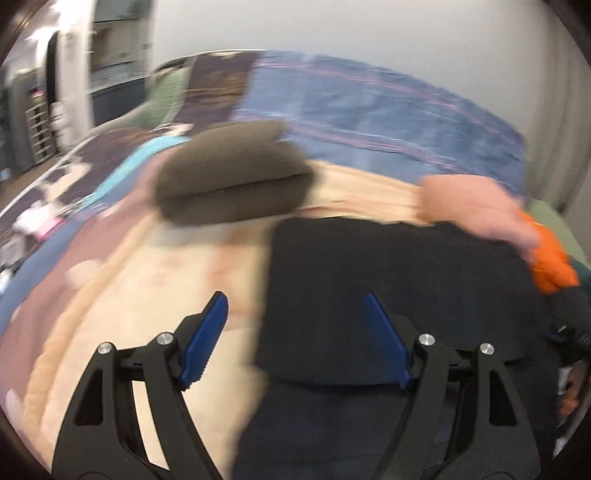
What is the range offset of the bed at (122, 281) behind the point at (369, 393)? No need to be exact.
Answer:
103 mm
Tell me how far it is between the bed at (122, 281) and the point at (332, 137). No need to be exact.
Answer:
858 mm
Is the point at (166, 111) farther from the camera than the point at (195, 339)?
Answer:
yes
The point at (195, 339) is how far from the point at (166, 111)? No need to be exact.
Answer:
1331 mm
Tell me the distance between the point at (303, 234) and the point at (369, 393). No need to be exact.
Answer:
182 mm
Give an estimate of the distance between the point at (126, 114) and the point at (218, 275). No need to be exact.
Answer:
1310 mm
